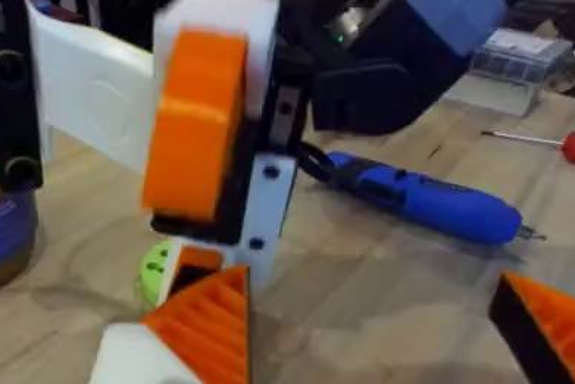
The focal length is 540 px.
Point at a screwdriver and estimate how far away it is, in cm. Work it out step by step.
Position in the image: (458, 209)
Endpoints: (414, 219), (427, 177)
Apparent size = √((427 − 414)² + (219 − 177)²) = 44 px
Real size ≈ 4.2 cm
Depth = focal length × real size / apparent size = 540 × 4.2 / 44 = 51.5 cm
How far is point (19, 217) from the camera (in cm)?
41.2
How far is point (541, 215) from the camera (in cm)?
55.4
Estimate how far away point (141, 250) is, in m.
0.476
